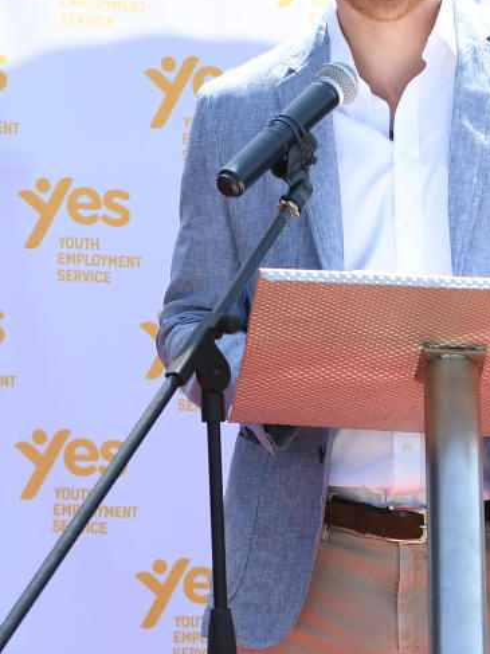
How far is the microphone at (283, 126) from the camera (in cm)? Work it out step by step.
Opposite edges: (351, 68), (226, 196)
Real size parallel to the image plane ≈ 16.2 cm
Size in pixels = √((351 - 226)² + (196 - 68)²) = 179 px
Focal length ≈ 8110 px
Distance = focal length · real size / size in pixels = 8110 · 16.2 / 179 = 734.0 cm
